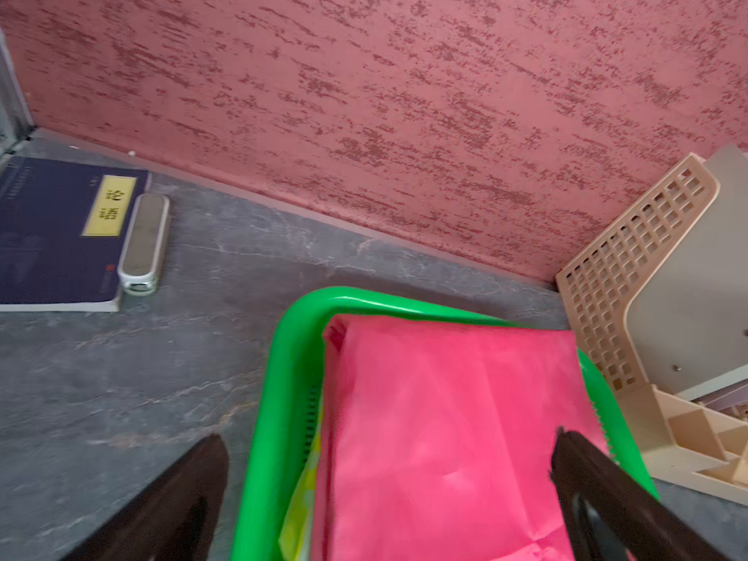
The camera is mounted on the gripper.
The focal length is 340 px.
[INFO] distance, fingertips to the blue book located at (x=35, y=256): 16.6 in
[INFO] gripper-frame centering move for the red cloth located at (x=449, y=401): 1.9 in right, 5.5 in down
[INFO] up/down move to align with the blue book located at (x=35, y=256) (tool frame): 2.4 in down
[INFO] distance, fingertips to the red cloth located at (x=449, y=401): 8.0 in
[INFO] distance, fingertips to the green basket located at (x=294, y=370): 8.1 in
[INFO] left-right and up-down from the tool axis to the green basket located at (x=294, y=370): 3.1 in left, 4.6 in down
